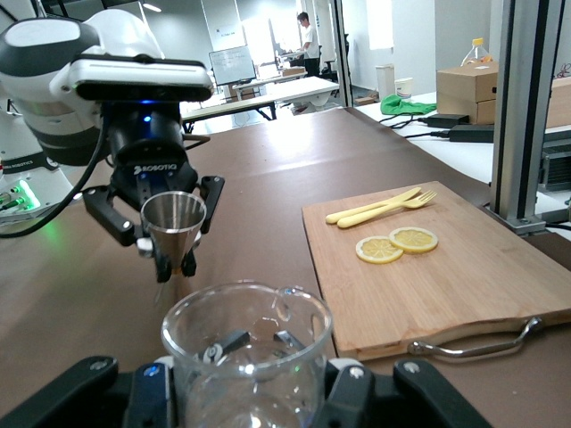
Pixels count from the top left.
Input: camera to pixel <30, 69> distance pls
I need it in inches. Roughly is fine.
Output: About 11 in.
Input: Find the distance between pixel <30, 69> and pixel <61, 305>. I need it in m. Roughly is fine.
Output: About 0.33 m.
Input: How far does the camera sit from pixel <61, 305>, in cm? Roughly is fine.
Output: About 48 cm.
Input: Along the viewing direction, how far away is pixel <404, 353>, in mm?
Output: About 300 mm.
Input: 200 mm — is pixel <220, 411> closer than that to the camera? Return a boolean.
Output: True
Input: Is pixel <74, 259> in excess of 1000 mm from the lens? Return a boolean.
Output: False
